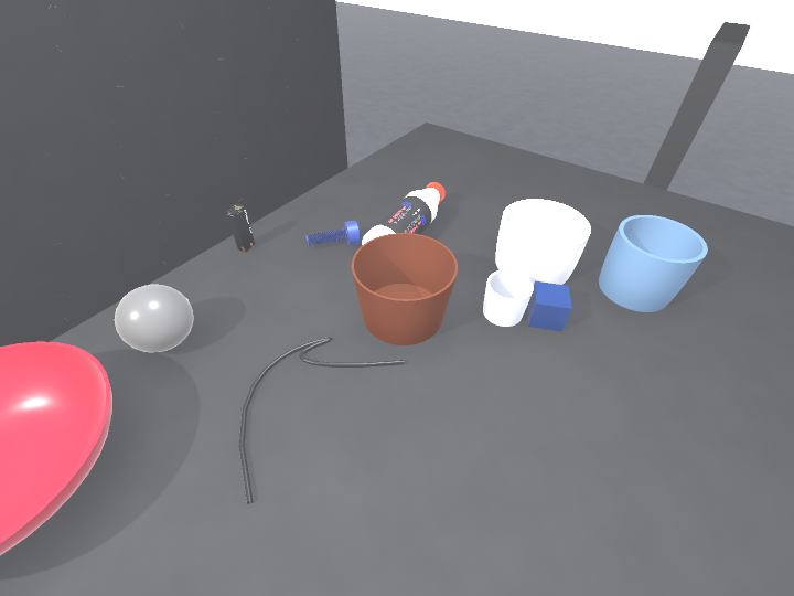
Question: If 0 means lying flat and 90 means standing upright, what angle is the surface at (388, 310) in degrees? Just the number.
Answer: 84

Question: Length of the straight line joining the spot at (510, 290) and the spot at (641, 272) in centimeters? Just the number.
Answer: 13.5

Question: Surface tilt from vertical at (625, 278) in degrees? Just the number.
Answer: 3

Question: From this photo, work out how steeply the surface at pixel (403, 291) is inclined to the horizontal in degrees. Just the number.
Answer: 0

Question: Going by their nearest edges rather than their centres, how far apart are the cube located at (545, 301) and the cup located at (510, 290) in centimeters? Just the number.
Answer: 0.4

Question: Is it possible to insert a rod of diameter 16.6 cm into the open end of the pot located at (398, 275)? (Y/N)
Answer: N

